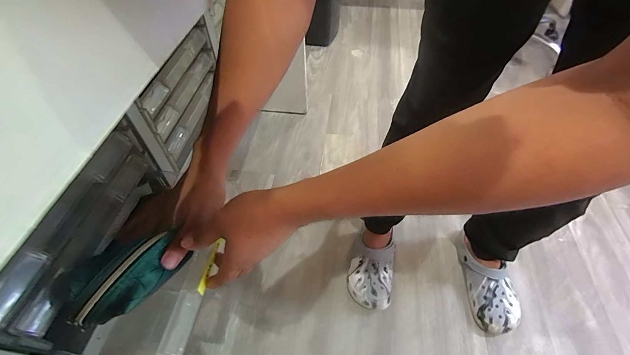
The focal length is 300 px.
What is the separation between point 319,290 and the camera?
0.770 meters

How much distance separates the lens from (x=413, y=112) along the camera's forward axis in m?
0.561

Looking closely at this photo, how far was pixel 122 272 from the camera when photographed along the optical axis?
316 millimetres

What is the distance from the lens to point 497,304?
2.301 ft

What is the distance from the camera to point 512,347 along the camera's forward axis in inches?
27.12

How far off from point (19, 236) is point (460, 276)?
34.13 inches

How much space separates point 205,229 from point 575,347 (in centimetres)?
88.6

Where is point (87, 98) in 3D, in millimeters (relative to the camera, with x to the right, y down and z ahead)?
(-139, -48, 180)

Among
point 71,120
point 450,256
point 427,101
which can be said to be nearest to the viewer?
point 71,120

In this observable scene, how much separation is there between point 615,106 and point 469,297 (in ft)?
2.399

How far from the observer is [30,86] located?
0.487 ft

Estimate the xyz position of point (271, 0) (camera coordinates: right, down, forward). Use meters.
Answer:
(-0.045, -0.184, 0.308)

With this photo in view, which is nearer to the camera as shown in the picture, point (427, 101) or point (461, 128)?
point (461, 128)

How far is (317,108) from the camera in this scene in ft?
4.049

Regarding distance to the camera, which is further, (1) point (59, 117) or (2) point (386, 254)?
(2) point (386, 254)

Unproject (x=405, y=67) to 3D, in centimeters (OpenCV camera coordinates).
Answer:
(43.3, -52.5, 141.9)

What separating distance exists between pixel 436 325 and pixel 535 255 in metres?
0.363

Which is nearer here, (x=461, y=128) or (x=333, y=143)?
(x=461, y=128)

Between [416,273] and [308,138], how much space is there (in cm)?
60.8

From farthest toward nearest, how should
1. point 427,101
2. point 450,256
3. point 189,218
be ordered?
point 450,256 > point 427,101 > point 189,218

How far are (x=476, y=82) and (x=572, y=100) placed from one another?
0.394 meters

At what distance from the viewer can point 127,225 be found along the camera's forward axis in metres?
0.419

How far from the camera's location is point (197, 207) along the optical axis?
363mm
